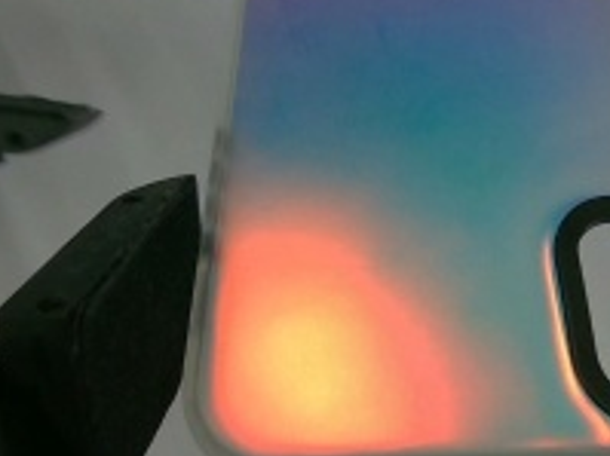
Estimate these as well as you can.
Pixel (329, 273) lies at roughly 8.3 centimeters from the camera.
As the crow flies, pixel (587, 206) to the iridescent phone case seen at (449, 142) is 2.0 centimeters.
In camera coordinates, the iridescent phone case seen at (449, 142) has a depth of 8.9 centimeters.
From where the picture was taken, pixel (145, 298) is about 7.7 centimeters away.
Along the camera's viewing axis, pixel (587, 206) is 8.2 centimeters out.
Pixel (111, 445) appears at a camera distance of 7.2 centimeters.
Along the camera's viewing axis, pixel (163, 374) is 8.2 centimeters out.
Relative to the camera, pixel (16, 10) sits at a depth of 26.2 centimeters.
